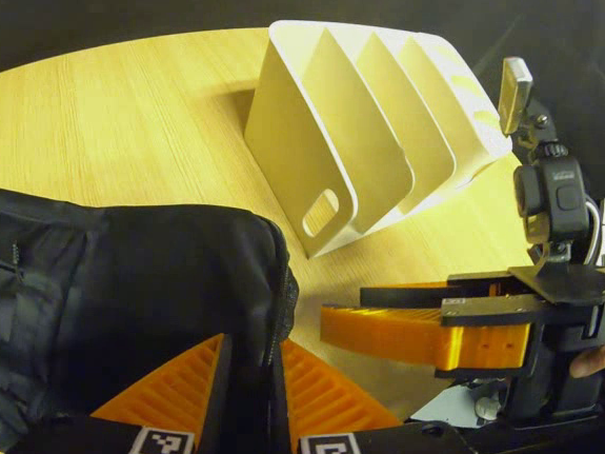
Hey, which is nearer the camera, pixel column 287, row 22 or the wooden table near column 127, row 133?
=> Pixel column 287, row 22
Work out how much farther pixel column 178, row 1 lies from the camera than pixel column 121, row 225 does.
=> About 161 mm
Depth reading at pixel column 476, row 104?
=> About 445 mm
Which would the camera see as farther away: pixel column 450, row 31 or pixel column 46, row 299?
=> Pixel column 450, row 31
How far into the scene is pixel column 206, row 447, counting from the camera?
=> About 65 mm
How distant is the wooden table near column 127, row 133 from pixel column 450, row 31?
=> About 949 mm
